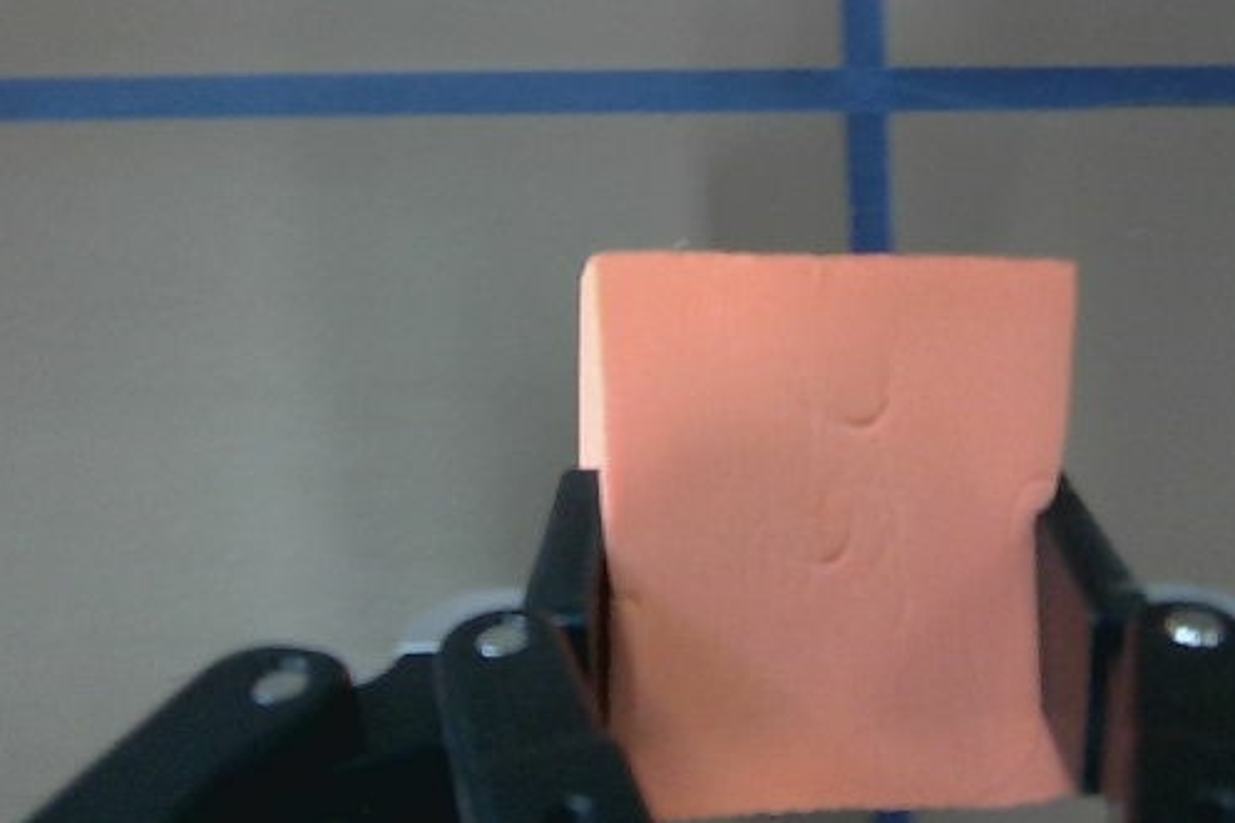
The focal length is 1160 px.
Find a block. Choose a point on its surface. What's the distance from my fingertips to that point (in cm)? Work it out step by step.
Where the fingertips would meet: at (814, 533), depth: about 15.9 cm
Block: at (823, 436), depth: about 13.6 cm
Ahead = object depth - fingertip depth = 13.6 - 15.9 = -2.3 cm
Right of the fingertips: about -0.1 cm
Down from the fingertips: about -1.7 cm
Straight-line distance = sqrt(ahead^2 + right^2 + down^2) = sqrt((-2.3)^2 + (-0.1)^2 + (-1.7)^2) = 2.9 cm
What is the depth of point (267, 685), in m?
0.103
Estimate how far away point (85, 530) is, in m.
0.264
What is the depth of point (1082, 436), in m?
0.261
